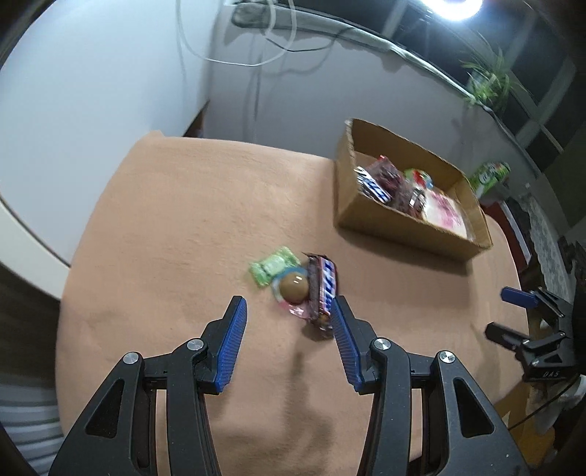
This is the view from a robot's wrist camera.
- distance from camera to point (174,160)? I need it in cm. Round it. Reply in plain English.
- Point (174,160) is at a depth of 25 cm.
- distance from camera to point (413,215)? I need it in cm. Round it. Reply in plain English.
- Point (413,215) is at a depth of 24 cm.
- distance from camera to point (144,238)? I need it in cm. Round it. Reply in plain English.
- Point (144,238) is at a depth of 20 cm.
